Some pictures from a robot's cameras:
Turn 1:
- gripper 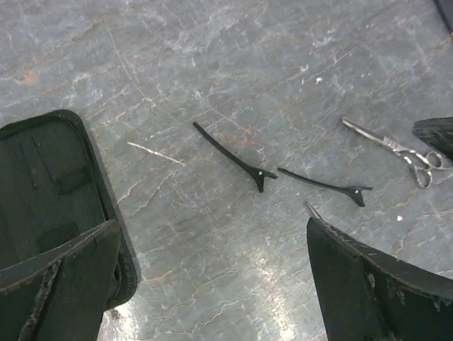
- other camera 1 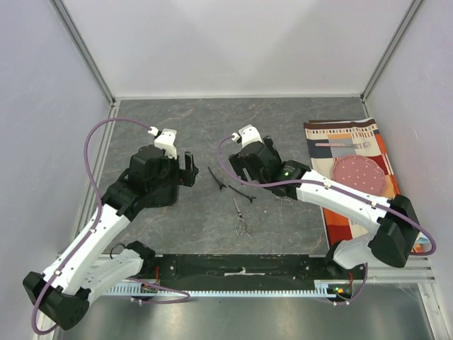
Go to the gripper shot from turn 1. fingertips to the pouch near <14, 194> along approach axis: 0.127 meters
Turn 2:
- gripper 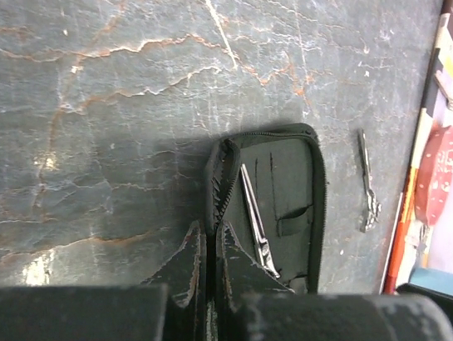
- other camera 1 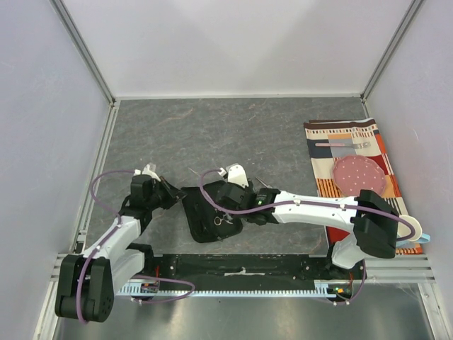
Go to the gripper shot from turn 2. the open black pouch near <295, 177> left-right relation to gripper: Right
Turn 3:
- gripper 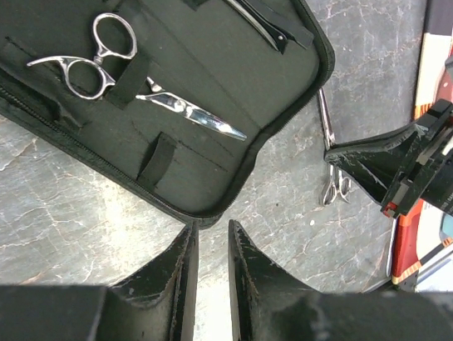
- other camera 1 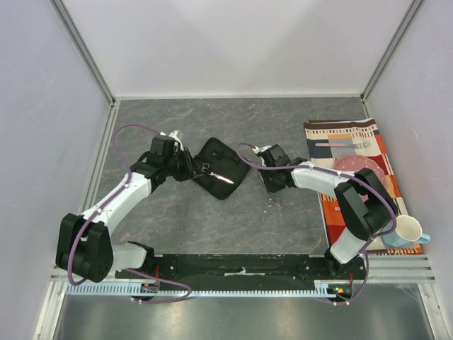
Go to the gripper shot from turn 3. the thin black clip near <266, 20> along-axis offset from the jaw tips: 0.168 meters
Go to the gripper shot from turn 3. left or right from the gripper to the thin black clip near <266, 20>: Right
